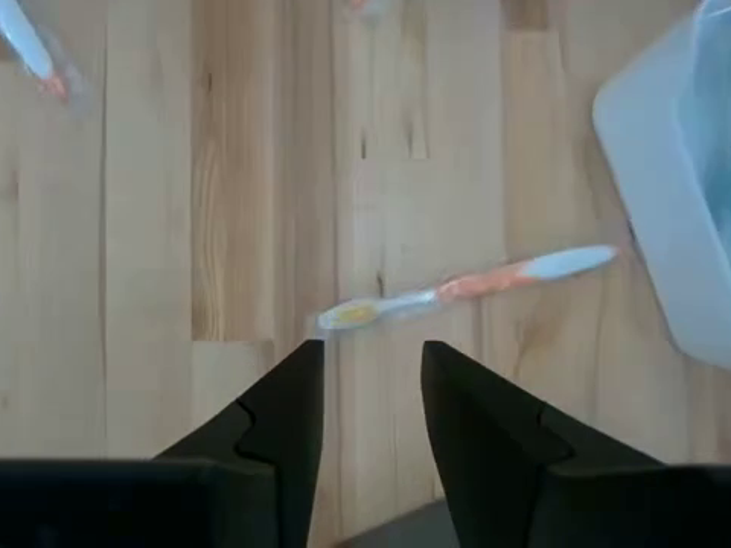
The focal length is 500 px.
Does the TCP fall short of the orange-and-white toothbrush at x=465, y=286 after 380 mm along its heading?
nope
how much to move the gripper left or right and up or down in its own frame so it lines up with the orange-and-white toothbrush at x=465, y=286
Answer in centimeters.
6.6 to the right, 4.7 down
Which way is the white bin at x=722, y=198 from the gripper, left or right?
right
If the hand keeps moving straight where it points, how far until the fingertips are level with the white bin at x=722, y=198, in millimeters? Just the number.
185
